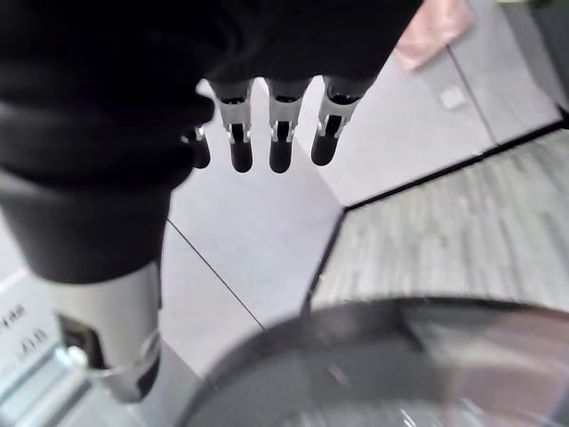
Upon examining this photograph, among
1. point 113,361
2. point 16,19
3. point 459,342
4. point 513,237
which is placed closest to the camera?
point 16,19

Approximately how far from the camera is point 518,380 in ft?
0.404

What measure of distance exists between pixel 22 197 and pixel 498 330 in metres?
0.179

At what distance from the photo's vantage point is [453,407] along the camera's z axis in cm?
12.9

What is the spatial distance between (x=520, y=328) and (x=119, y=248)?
6.57 inches

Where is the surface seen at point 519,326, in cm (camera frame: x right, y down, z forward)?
(11.2, 4.5, 12.9)

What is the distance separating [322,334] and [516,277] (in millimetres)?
933

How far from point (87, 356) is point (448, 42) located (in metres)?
1.404

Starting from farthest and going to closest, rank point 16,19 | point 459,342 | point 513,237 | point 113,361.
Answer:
point 513,237, point 459,342, point 113,361, point 16,19

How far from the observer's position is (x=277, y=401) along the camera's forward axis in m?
0.150

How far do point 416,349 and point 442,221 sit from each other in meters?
1.062

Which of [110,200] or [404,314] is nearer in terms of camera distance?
[110,200]

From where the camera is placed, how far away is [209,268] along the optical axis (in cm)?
98.5

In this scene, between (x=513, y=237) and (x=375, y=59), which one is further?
(x=513, y=237)

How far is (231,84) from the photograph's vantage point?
11.6 centimetres

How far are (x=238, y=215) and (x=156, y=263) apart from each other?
1011 millimetres

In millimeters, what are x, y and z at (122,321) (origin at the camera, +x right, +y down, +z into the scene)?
(-42, 25, 76)

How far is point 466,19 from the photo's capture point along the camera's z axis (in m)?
1.009

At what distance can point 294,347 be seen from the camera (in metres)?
0.157

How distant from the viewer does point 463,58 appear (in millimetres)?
1055

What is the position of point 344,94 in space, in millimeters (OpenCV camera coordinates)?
(29, -60, 124)

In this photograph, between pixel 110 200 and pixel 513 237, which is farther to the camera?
pixel 513 237

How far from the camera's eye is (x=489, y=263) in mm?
871
